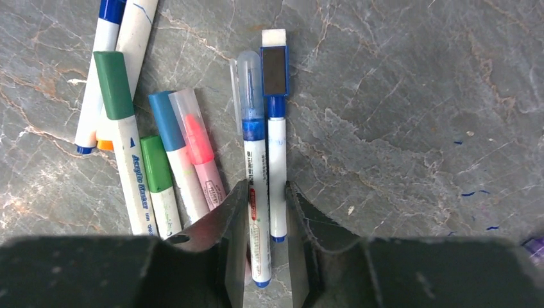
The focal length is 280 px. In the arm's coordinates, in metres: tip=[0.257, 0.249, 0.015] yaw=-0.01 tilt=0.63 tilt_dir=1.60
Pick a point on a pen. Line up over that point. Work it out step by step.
Pen: pixel (110, 60)
Where the gripper would land: (267, 186)
Error right in the picture ≈ -0.071 m
Error up in the picture ≈ 0.064 m
Picture right, in the arm's axes = (cos(yaw), sin(yaw)) = (cos(-0.01), sin(-0.01)) = (1.000, -0.010)
Picture up, in the arm's axes = (-sin(yaw), cos(yaw)) = (0.010, 1.000)
Move = error right × picture right + error up × picture up = -0.071 × (1.000, -0.010) + 0.064 × (0.010, 1.000) = (-0.070, 0.065) m
Goal = tip + move = (0.257, 0.249) + (-0.070, 0.065) = (0.187, 0.314) m
Distance to move = √((-0.070)² + 0.065²) = 0.096 m
Lined up already (within 0.02 m)? 0.096 ≥ 0.02, so no
